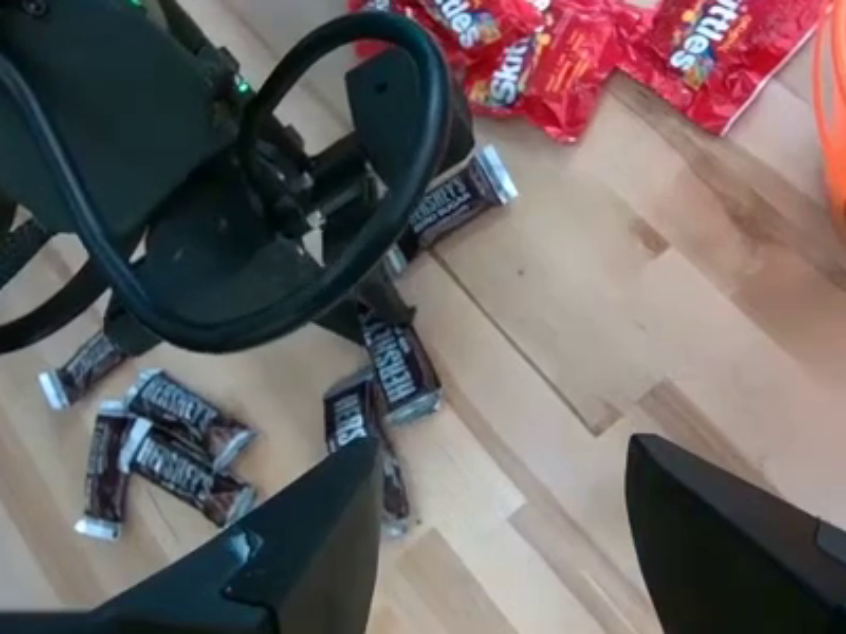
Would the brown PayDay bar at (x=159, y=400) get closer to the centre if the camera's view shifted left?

Yes.

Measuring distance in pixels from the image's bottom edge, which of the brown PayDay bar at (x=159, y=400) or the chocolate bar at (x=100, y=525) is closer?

The chocolate bar.

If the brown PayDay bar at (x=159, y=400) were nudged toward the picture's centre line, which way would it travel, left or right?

Right.

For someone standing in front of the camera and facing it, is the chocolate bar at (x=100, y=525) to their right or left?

Right.

